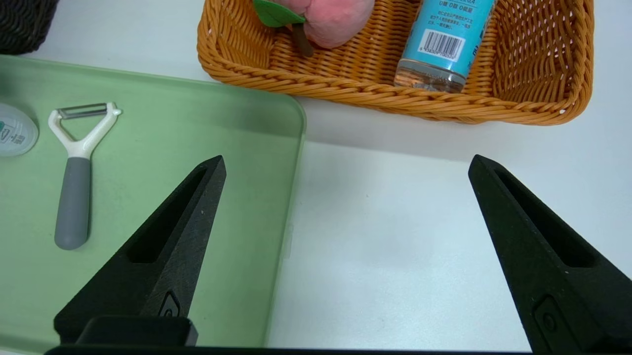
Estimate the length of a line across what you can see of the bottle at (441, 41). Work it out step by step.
True span ~ 5.5 cm
Edges: (411, 30), (476, 54)
Span in pixels = sqrt((476 - 411)**2 + (54 - 30)**2) = 69 px
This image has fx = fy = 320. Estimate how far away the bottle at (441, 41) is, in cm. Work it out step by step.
Distance = focal length * true span / span in pixels = 320 * 5.5 / 69 = 25.5 cm
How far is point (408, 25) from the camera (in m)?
0.329
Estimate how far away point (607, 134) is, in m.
0.311
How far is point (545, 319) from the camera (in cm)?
7.5
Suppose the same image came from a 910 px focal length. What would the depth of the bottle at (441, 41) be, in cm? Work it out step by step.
Distance = focal length * true span / span in pixels = 910 * 5.5 / 69 = 72.5 cm
